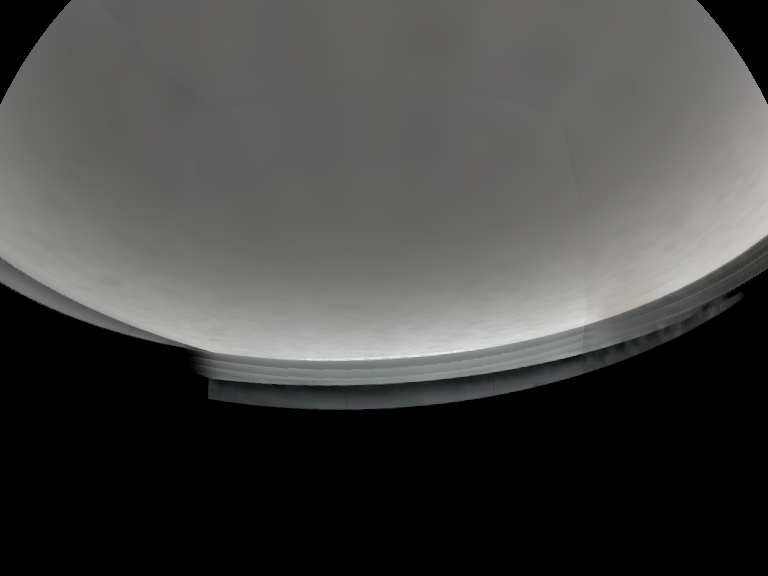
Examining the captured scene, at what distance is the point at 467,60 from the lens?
0.216ft

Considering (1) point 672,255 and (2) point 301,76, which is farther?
(1) point 672,255

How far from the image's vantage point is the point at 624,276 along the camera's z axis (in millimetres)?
289

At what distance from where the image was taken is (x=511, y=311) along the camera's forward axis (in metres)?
0.419

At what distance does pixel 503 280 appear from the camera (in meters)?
0.277

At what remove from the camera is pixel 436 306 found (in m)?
0.356

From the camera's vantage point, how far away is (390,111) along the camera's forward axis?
0.296 ft

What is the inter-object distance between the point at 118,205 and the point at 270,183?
0.126 m

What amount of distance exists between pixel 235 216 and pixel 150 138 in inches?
3.09

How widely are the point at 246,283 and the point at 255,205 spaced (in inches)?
5.26

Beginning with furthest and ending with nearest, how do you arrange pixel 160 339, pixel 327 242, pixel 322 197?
pixel 160 339
pixel 327 242
pixel 322 197

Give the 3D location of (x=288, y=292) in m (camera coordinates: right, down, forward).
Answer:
(-0.108, 0.005, 0.275)

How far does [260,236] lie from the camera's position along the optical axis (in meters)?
0.170

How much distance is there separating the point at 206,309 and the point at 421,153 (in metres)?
0.366

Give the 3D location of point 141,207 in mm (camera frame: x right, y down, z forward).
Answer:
(-166, -55, 114)

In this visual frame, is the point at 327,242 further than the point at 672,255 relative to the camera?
No

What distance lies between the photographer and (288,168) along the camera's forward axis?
116mm

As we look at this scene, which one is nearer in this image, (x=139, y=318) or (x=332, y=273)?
(x=332, y=273)

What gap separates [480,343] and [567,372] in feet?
2.009

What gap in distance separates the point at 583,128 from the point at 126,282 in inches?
18.06

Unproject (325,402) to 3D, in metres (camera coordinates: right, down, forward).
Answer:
(-0.236, 0.461, 0.945)

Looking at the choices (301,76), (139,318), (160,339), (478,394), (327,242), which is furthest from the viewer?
(478,394)

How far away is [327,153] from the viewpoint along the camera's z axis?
0.361ft
